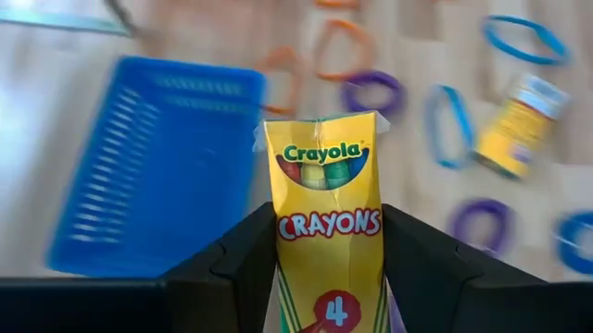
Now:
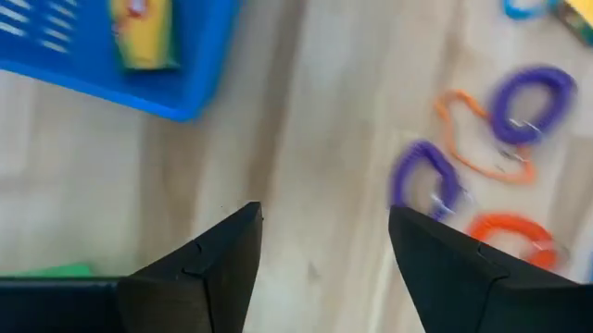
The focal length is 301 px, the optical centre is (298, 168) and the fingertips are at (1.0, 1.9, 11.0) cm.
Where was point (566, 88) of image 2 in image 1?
[504, 211]
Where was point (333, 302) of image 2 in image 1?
out of view
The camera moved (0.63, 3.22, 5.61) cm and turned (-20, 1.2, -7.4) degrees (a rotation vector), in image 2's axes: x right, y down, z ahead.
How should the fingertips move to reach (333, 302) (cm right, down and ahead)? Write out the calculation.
Same point in image 1: out of view, so can't triangulate
Estimated depth: about 19.8 cm
Right of the camera = (x - centre x) * depth / focal length = (333 - 298) * 19.8 / 301 = 2.3 cm
Down from the camera = (y - centre y) * depth / focal length = (302 - 168) * 19.8 / 301 = 8.8 cm
From the fingertips = (right, down, depth) - fingertips = (2.3, 8.8, 19.8) - (1.0, 1.9, 11.0) = (1.3, 6.9, 8.8) cm
If I closed now, would that point be between the fingertips? no
